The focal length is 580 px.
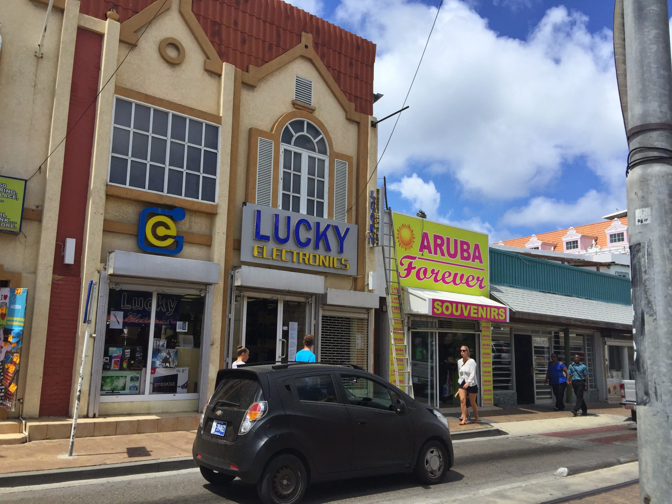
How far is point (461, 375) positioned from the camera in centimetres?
1379

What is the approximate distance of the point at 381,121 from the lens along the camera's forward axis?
53.9ft

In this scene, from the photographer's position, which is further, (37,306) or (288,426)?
(37,306)

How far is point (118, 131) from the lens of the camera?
1178 centimetres

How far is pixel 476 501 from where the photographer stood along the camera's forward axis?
6.98 metres

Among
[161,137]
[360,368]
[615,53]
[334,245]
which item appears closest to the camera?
[615,53]

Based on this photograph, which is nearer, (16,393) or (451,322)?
(16,393)

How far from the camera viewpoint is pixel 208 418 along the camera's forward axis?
23.3 ft

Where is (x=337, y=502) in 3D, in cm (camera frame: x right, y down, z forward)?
(1, 297, 684)

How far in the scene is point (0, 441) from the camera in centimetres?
905

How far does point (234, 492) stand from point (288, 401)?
1.42 m

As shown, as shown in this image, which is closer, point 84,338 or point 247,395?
point 247,395

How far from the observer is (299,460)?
664 cm

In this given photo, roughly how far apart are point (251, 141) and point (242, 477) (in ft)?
29.5

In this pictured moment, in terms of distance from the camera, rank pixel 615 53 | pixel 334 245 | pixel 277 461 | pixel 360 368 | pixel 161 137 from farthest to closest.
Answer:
pixel 334 245, pixel 161 137, pixel 360 368, pixel 277 461, pixel 615 53

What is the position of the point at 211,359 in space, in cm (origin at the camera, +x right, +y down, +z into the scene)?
(-266, 230, 1236)

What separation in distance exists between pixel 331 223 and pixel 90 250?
5.92 m

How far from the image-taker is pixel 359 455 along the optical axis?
7164mm

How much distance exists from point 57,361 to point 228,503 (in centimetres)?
563

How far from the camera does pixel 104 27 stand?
11719 mm

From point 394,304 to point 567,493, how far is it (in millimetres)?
8279

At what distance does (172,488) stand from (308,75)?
1101cm

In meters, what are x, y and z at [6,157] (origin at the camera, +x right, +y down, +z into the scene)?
(-6.04, -1.73, 10.55)
